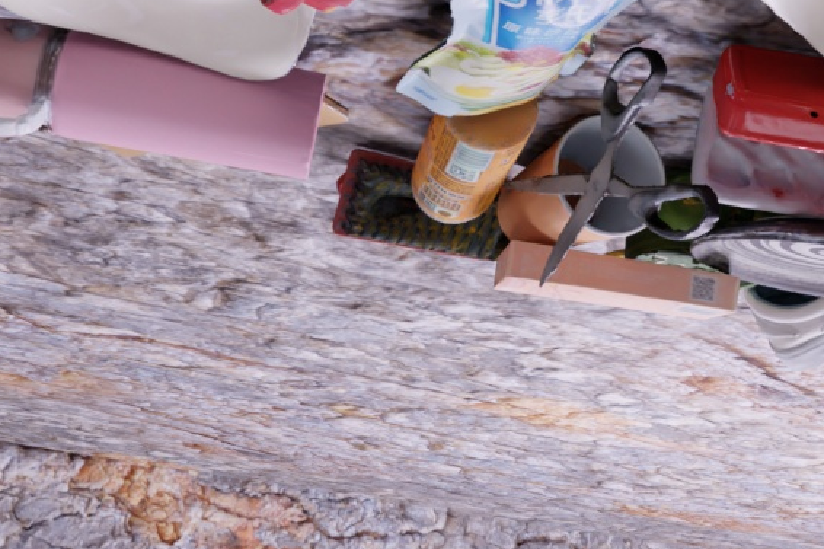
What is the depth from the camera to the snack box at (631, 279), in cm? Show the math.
Opposite edges: (496, 263), (737, 298)
Real span across the view ≈ 16.7 cm
Span in the image = √((737 − 496)² + (298 − 263)²) = 244 px
Focal length ≈ 1340 px
Distance = focal length × real span ÷ span in the image = 1340 × 16.7 ÷ 244 = 91.7 cm
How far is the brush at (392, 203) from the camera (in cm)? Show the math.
Opposite edges: (336, 212), (507, 242)
Real span across the view ≈ 12.5 cm
Span in the image = √((507 − 336)² + (242 − 212)²) = 174 px
Distance = focal length × real span ÷ span in the image = 1340 × 12.5 ÷ 174 = 96.3 cm
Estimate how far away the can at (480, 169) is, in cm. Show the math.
Opposite edges: (514, 106), (454, 224)
Real span across the view ≈ 8.3 cm
Span in the image = √((514 − 454)² + (224 − 106)²) = 132 px
Distance = focal length × real span ÷ span in the image = 1340 × 8.3 ÷ 132 = 84.3 cm
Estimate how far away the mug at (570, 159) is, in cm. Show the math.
Opposite edges: (520, 174), (665, 174)
Real span across the view ≈ 9.6 cm
Span in the image = 665 − 520 = 145 px
Distance = focal length × real span ÷ span in the image = 1340 × 9.6 ÷ 145 = 88.7 cm
